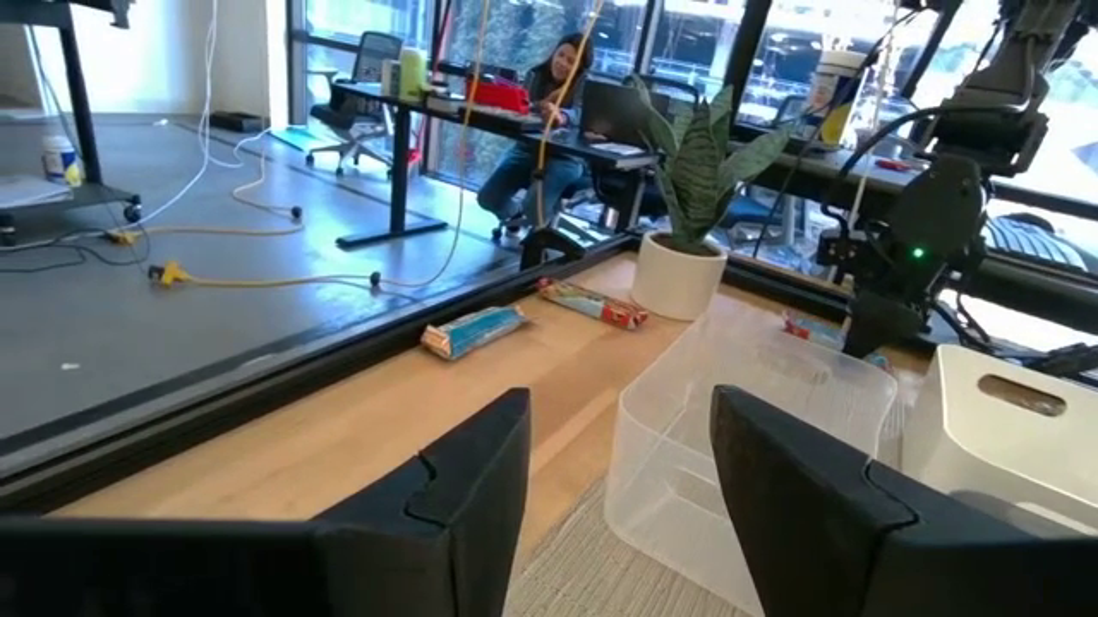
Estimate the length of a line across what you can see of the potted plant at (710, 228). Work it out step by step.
Real size: about 21.3 cm
Edges: (710, 301), (712, 100)
Size in pixels = sqrt((712 - 710)^2 + (301 - 100)^2) = 201 px
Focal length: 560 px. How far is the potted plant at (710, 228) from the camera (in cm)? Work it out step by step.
Distance = focal length * real size / size in pixels = 560 * 21.3 / 201 = 59.3 cm
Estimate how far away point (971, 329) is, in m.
0.680
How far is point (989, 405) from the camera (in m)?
0.455
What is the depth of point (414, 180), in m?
3.988
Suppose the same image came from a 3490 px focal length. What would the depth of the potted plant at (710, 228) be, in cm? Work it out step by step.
Distance = focal length * real size / size in pixels = 3490 * 21.3 / 201 = 369.8 cm
